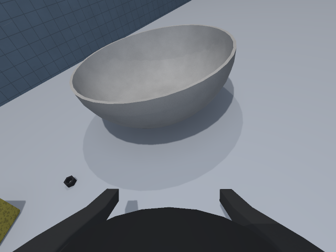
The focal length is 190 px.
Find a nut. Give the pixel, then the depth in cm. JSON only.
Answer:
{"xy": [68, 180], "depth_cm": 19.1}

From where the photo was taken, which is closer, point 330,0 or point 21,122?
point 21,122

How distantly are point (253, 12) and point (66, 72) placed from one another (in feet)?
1.520

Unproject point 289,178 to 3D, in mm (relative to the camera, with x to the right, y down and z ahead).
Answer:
(97, 42, 150)

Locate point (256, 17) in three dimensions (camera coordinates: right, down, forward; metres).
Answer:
(0.204, -0.250, 0.431)

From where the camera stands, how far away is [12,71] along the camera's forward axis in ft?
1.729

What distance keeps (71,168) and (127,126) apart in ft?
0.266

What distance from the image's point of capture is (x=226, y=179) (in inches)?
6.33

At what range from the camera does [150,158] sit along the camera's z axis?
19.3cm

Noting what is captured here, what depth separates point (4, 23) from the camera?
0.485 metres

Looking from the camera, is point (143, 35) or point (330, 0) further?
point (330, 0)

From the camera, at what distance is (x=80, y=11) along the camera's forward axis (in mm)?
616

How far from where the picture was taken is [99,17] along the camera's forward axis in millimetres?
668

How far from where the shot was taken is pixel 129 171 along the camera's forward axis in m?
0.187

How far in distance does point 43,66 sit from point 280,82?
64.1 cm

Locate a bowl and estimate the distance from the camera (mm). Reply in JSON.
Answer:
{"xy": [156, 75], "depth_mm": 296}

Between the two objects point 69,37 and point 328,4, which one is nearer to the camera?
point 328,4

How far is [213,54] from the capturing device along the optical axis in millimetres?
246

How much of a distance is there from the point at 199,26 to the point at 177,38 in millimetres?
40
